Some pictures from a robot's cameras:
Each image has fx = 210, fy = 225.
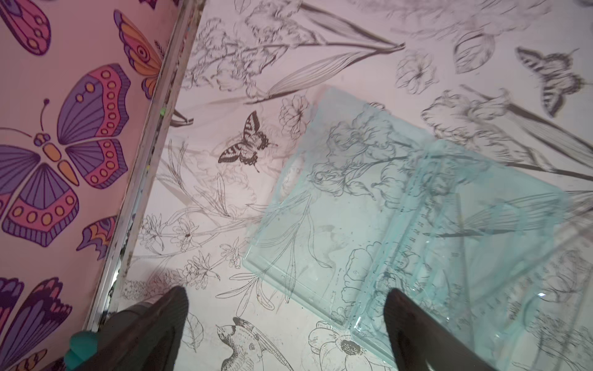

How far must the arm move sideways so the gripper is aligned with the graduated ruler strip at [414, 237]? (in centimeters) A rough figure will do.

Around 16cm to the right.

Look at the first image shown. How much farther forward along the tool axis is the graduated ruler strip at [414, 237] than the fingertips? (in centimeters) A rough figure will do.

Roughly 14cm.

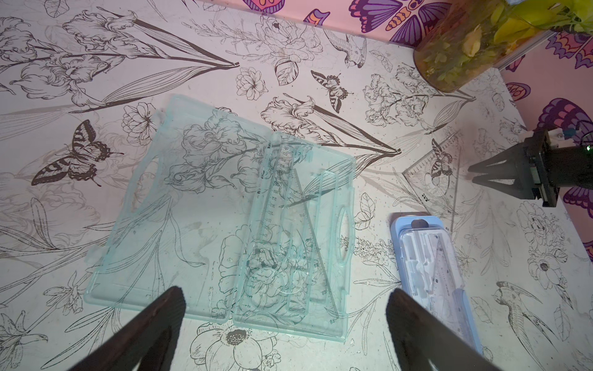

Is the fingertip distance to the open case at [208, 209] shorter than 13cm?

nope

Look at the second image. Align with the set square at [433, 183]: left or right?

Right, judging by the image.

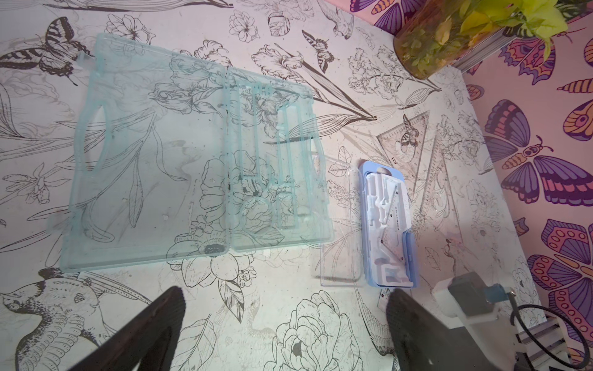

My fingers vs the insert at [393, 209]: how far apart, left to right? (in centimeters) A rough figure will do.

I'd say 19cm to the right.

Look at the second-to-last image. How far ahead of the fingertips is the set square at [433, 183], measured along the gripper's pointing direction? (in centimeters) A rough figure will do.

About 30cm along the axis.

